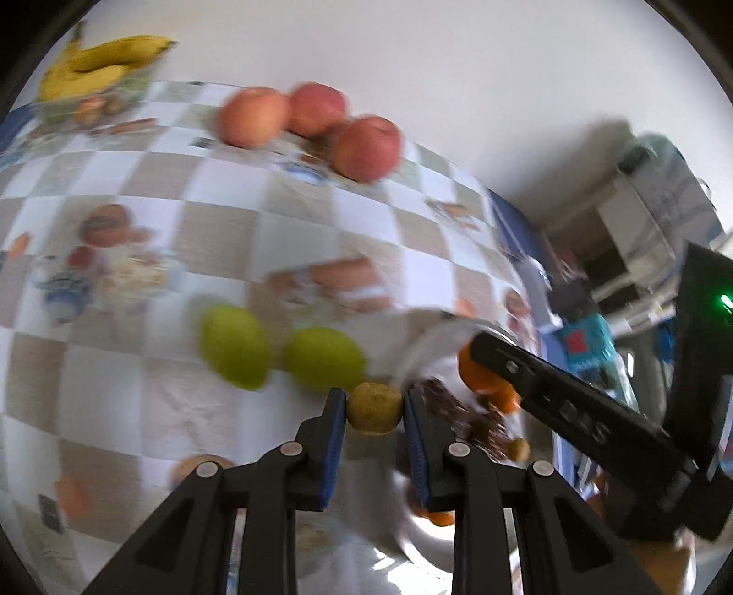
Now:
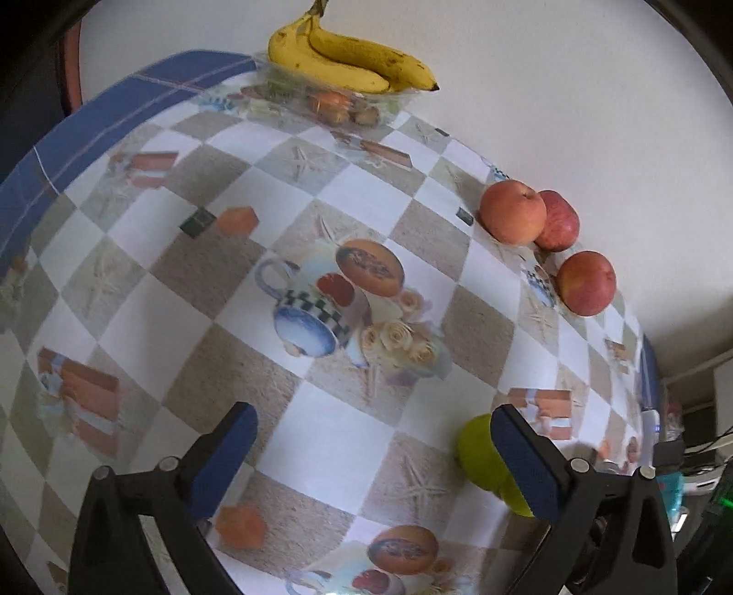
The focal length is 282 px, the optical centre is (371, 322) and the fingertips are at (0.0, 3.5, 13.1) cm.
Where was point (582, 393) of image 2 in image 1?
[392, 255]
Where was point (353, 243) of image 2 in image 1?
[93, 214]
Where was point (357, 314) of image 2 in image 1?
[96, 270]
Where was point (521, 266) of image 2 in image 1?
[274, 160]
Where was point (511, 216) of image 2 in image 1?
[242, 120]
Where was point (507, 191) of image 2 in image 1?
[236, 100]
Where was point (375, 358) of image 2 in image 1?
[114, 299]
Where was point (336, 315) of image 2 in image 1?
[82, 278]
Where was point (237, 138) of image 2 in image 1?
[19, 180]
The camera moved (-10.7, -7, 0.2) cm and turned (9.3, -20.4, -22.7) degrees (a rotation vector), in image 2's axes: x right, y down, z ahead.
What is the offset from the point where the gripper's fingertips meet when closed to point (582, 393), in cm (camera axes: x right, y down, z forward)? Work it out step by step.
Match in image 1: (392, 255)
Lens distortion: too large to triangulate
Depth ≈ 23.6 cm
Right of the camera ≈ 23.0 cm
Down from the camera ≈ 7.8 cm
Offset = (right, down, depth) - fingertips = (23.0, 7.8, 23.6) - (0.0, 3.5, 13.1) = (23.0, 4.3, 10.5) cm
Is that point where the fingertips would close? no
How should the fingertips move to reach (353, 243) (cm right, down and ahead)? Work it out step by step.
Match in image 1: (93, 214)
Lens distortion: too large to triangulate
Depth ≈ 20.7 cm
Right of the camera = (x - centre x) * depth / focal length = (353 - 371) * 20.7 / 282 = -1.3 cm
Down from the camera = (y - centre y) * depth / focal length = (243 - 322) * 20.7 / 282 = -5.8 cm
Offset = (right, down, depth) - fingertips = (-1.3, -5.8, 20.7) - (0.0, 3.5, 13.1) = (-1.3, -9.3, 7.6) cm
Is that point where the fingertips would close? no
